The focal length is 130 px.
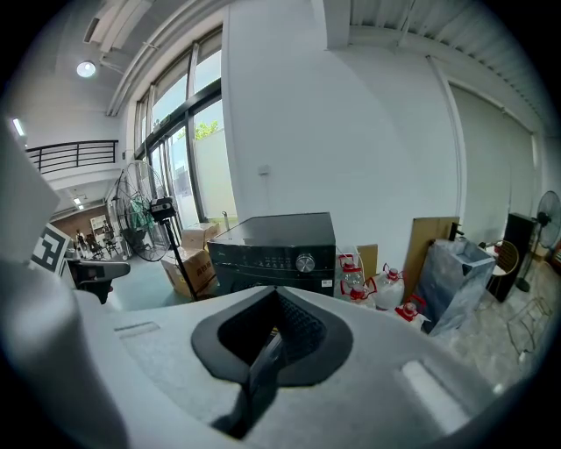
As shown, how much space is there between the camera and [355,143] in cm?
86.4

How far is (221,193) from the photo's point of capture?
1.75 meters

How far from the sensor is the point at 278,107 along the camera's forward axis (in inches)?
37.54

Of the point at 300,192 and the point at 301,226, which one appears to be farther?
the point at 300,192

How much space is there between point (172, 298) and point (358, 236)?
2129mm

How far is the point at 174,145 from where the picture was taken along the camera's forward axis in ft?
6.10

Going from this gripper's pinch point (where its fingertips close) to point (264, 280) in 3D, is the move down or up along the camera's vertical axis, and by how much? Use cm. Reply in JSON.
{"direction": "down", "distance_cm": 18.1}

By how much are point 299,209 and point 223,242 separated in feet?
2.52

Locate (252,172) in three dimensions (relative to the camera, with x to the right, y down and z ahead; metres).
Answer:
(-0.244, -0.487, 1.206)

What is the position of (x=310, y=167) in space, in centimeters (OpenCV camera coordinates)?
(27.3, -46.6, 103.1)

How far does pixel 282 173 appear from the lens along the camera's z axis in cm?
111.9

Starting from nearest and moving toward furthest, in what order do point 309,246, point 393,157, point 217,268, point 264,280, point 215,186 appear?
point 309,246 < point 264,280 < point 217,268 < point 393,157 < point 215,186

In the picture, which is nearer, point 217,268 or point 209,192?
point 217,268

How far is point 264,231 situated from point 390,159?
1.12 m

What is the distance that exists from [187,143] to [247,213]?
1.65 metres

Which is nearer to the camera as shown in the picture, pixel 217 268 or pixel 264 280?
pixel 264 280

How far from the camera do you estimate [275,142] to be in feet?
3.47

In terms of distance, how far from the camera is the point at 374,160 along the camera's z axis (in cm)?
85.4

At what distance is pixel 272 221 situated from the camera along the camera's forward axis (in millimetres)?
824

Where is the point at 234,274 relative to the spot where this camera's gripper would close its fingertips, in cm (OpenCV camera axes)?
(-19.4, 18.3, 47.3)

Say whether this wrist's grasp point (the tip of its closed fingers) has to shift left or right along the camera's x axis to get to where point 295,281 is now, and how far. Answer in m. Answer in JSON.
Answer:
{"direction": "right", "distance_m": 0.076}

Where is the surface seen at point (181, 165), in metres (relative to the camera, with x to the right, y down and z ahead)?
(-1.696, -1.022, 1.921)

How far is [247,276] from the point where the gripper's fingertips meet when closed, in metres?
0.49

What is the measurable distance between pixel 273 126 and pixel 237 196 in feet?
2.48

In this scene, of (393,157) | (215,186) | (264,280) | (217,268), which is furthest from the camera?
(215,186)

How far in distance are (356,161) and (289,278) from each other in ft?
3.28

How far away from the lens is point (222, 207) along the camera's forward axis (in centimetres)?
181.4
